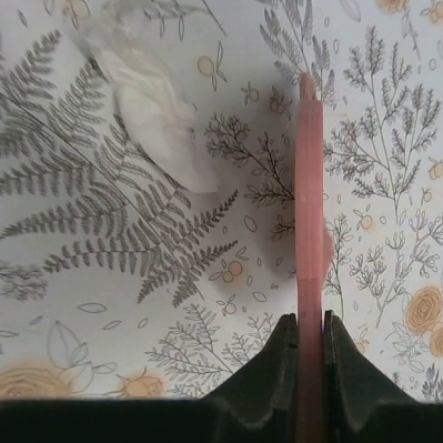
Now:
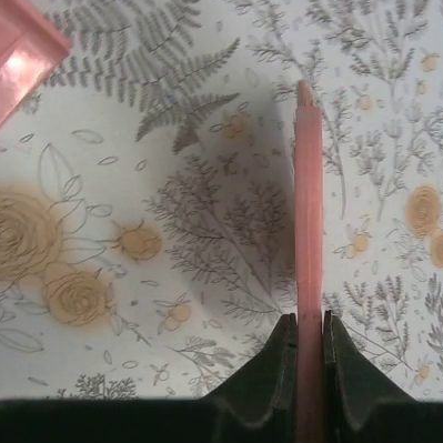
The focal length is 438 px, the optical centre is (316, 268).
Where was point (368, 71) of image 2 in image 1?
[370, 192]
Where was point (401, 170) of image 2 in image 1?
[402, 277]
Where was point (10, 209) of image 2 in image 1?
[23, 381]
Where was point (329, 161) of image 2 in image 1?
[328, 284]
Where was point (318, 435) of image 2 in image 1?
moved
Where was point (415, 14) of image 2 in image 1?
[424, 127]
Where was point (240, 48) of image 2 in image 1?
[239, 198]
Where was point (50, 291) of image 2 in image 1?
hidden
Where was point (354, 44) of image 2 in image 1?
[357, 170]
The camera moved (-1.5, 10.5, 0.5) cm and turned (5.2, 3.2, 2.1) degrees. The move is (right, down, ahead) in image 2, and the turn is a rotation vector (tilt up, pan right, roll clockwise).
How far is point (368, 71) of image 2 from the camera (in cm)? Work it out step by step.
In image 1: (370, 192)
Lens distortion: small
Corrected for the turn = (370, 192) rotated by (-5.2, -3.2, -2.1) degrees = (343, 231)
Disparity in y = 231 - 71 = 160 px
Pixels from centre = 231 - 268 = -37 px
Depth = (focal length * move down - pixels from centre * move ahead) / disparity = (438 * 10.5 - (-37) * 0.5) / 160 = (4599 - (-18.5)) / 160 = 4617.5 / 160 = 28.9 cm
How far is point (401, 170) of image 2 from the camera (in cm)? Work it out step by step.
In image 1: (402, 277)
Lens distortion: small
Corrected for the turn = (402, 277) rotated by (-5.2, -3.2, -2.1) degrees = (378, 314)
Disparity in y = 314 - 170 = 144 px
Pixels from centre = 314 - 268 = 46 px
Depth = (focal length * move down - pixels from centre * move ahead) / disparity = (438 * 10.5 - 46 * 0.5) / 144 = (4599 - 23) / 144 = 4576 / 144 = 31.8 cm
